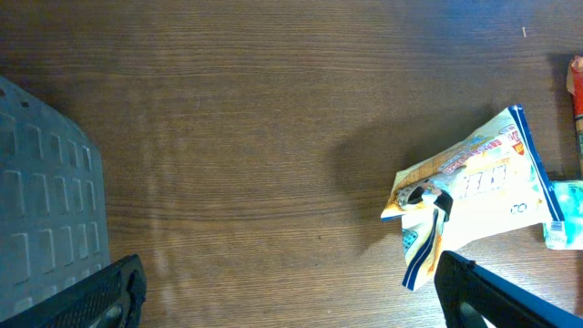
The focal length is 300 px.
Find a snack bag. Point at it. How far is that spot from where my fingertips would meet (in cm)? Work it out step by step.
Where the fingertips would meet: at (289, 269), depth: about 9.5 cm
Snack bag: at (474, 197), depth: about 29.9 cm
Forward = object depth - fingertip depth = 29.9 - 9.5 = 20.4 cm
Right of the fingertips: about 18.6 cm
Down from the fingertips: about -0.1 cm
Total distance = sqrt(forward^2 + right^2 + down^2) = sqrt(20.4^2 + 18.6^2 + (-0.1)^2) = 27.6 cm
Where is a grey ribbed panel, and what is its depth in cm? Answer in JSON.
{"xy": [46, 210], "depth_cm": 20.8}
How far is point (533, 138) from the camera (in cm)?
35.8
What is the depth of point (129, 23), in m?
0.332
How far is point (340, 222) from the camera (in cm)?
32.7
